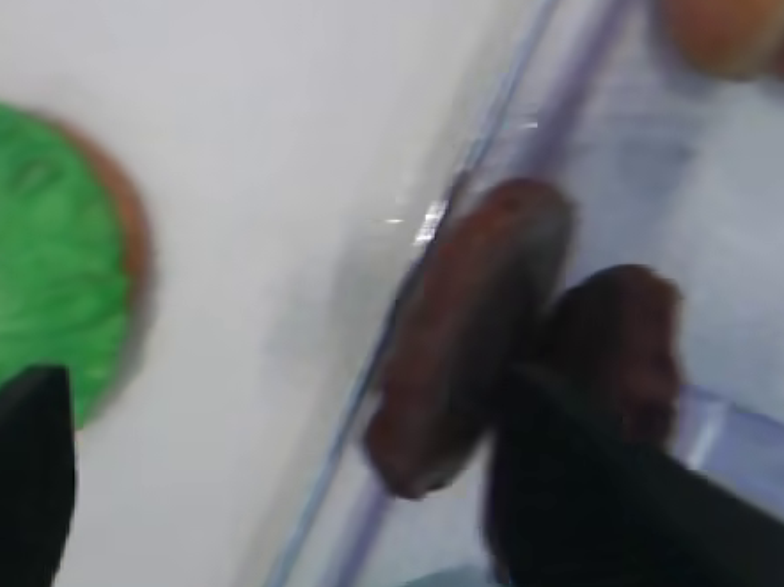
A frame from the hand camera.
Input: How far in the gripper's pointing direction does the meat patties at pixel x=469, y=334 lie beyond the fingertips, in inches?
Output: I'd say 3.2 in.
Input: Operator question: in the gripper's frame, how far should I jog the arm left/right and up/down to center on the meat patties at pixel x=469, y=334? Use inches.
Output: Move 1.8 in right and 1.1 in down.
